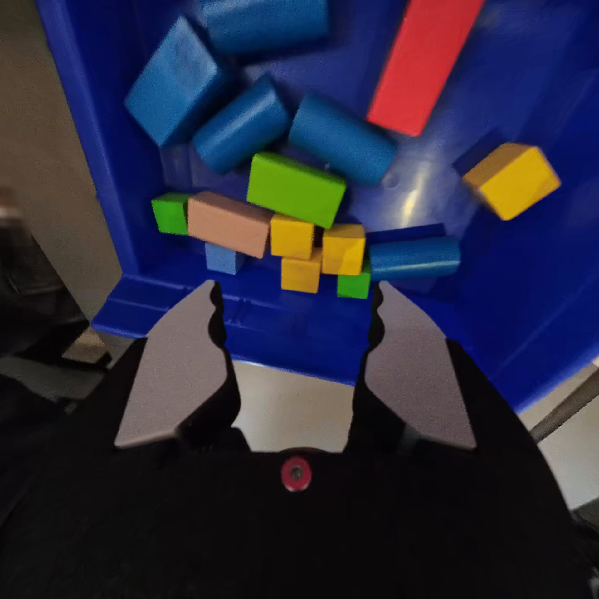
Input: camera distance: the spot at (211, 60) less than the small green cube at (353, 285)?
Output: yes
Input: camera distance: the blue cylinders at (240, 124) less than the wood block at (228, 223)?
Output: yes
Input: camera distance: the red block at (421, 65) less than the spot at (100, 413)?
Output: no
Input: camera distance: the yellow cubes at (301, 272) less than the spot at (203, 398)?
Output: no
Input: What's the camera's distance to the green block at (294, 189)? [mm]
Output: 165 millimetres
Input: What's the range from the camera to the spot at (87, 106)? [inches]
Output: 5 inches
